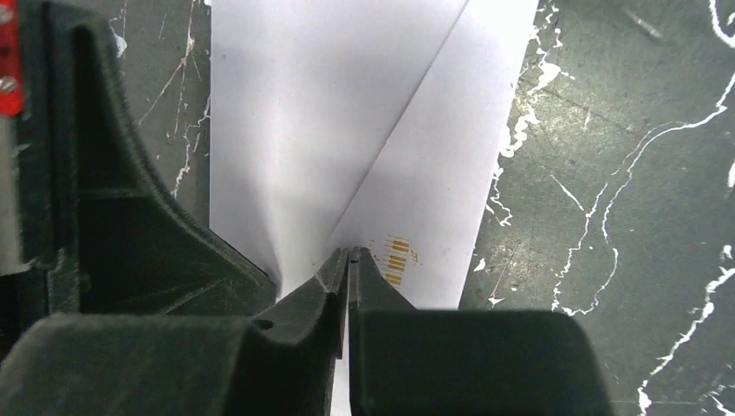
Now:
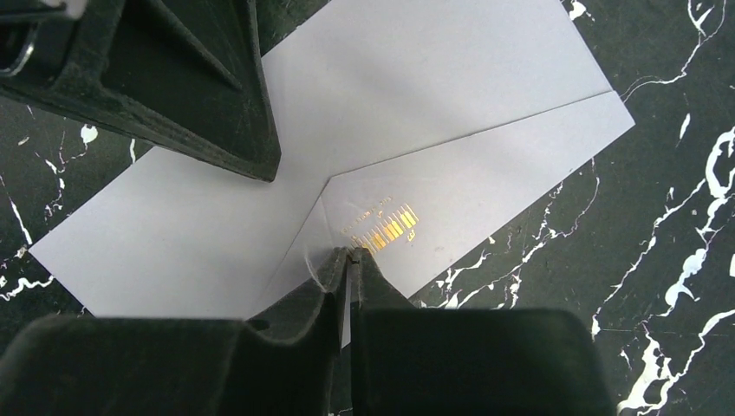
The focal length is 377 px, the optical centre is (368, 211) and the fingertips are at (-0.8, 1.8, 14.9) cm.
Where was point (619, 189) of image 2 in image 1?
[647, 257]
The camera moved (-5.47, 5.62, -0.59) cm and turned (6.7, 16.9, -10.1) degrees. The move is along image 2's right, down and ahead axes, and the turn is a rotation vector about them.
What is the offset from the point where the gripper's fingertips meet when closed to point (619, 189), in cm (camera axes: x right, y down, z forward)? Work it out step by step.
In image 1: (647, 257)
Lens distortion: small
Without the rotation = (647, 257) rotated by (-6.7, -16.9, 10.1) degrees = (493, 326)
Shift in y = 326 - 189 = 137 px
Pixels from centre = 326 - 211 = 115 px
Depth = (focal length * move down - pixels from centre * move ahead) / shift = (377 * 5.62 - 115 * (-0.59)) / 137 = (2118.74 - (-67.85)) / 137 = 2186.59 / 137 = 16.0 cm
Right of the camera ~ 10.8 cm
Down from the camera ~ -1.0 cm
From the fingertips = (right, down, depth) - fingertips = (10.8, -1.0, 16.0) - (-0.8, 1.8, 14.9) = (11.6, -2.8, 1.1) cm
Between the fingers? no
